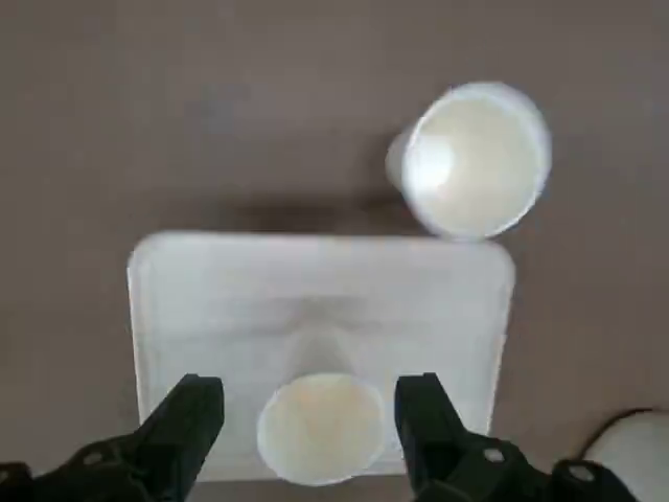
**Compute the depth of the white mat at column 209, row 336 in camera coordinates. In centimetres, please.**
around 32.2 centimetres

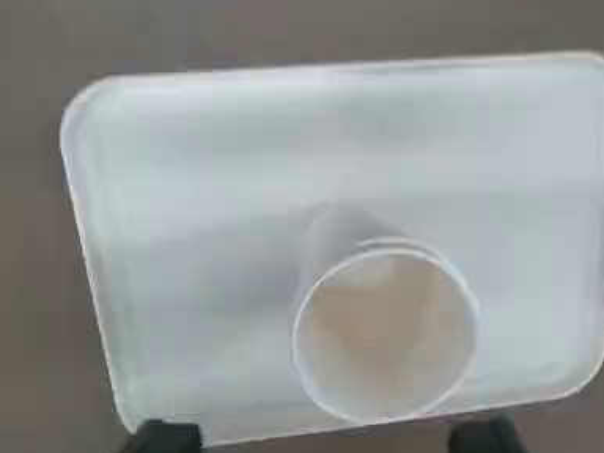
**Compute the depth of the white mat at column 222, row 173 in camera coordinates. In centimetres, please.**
around 33.2 centimetres

